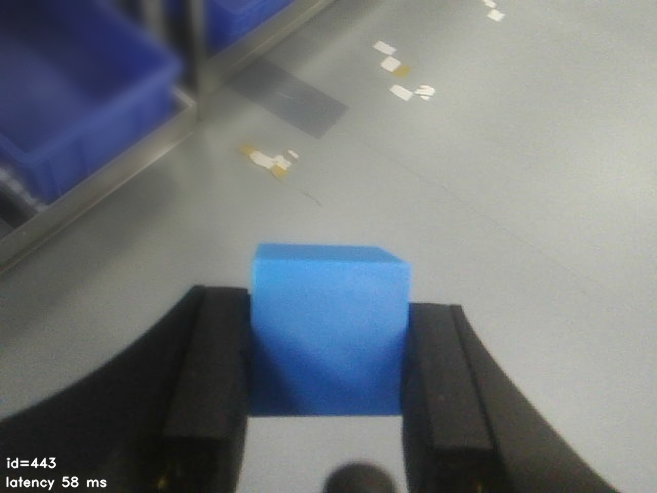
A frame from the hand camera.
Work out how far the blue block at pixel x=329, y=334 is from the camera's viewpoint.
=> 10.3 centimetres.
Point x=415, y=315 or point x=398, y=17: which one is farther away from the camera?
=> Point x=398, y=17.
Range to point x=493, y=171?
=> 116.5 centimetres.
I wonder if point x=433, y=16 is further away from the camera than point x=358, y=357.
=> Yes.
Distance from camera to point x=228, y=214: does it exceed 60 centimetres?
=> Yes.
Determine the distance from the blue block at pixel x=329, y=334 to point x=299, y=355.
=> 0.8 centimetres.
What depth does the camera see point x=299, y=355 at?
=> 10.4 centimetres.
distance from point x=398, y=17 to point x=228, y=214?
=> 121.7 centimetres.
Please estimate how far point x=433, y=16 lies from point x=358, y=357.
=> 210.1 centimetres.
